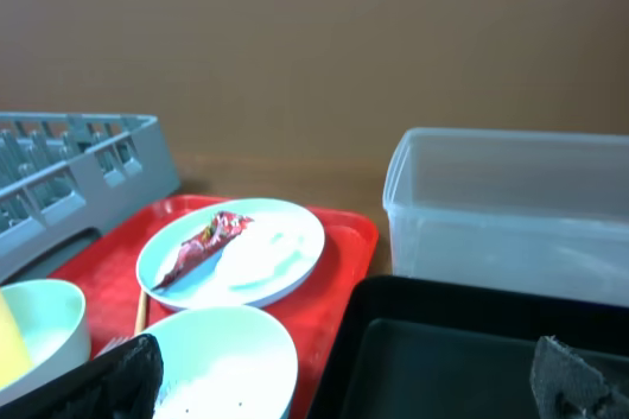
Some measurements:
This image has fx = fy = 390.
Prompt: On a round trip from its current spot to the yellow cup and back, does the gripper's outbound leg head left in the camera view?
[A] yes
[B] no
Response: A

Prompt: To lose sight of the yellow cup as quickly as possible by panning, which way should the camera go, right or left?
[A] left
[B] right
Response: B

